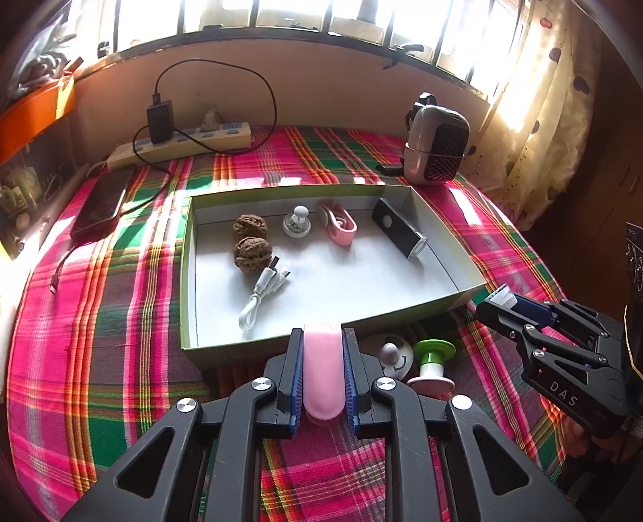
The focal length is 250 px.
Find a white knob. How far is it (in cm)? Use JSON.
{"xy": [297, 223], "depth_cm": 21.6}
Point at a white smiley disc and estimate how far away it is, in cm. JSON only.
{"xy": [390, 355], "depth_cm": 14.4}
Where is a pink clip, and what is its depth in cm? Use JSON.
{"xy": [340, 225], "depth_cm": 22.7}
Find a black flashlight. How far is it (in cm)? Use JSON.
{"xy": [400, 233], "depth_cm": 23.8}
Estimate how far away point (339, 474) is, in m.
0.113
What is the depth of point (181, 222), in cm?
22.2
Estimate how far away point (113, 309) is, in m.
0.149
